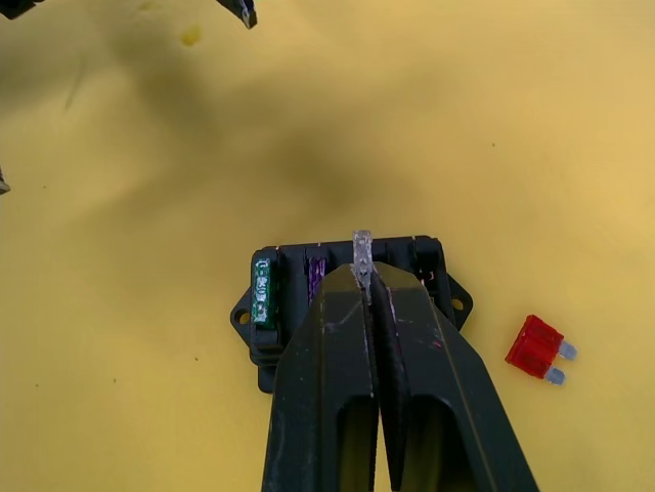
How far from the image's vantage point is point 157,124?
7.03 inches

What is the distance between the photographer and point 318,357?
0.209ft

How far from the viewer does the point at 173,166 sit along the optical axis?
0.170m

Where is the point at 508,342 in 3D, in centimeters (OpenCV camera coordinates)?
(6.2, 3.4, 14.2)

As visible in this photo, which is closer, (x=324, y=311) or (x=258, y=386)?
(x=324, y=311)

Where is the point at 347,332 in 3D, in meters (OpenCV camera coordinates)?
(0.003, 0.014, 0.067)

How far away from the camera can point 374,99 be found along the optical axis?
181mm

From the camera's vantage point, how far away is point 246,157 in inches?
6.73

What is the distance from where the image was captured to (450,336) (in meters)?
0.068

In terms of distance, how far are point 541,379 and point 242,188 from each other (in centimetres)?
13.1

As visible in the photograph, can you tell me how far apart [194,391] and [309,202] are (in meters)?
0.080

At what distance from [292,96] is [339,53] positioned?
0.107ft

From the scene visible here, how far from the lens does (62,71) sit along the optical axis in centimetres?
19.0

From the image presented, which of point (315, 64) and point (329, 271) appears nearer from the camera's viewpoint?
point (329, 271)

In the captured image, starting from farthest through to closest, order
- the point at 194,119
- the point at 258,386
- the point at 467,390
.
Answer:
1. the point at 194,119
2. the point at 258,386
3. the point at 467,390

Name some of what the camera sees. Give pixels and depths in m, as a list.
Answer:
- red fuse [537, 347]: 0.138 m

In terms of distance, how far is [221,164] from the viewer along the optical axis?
170 mm

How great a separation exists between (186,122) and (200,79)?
0.024 meters
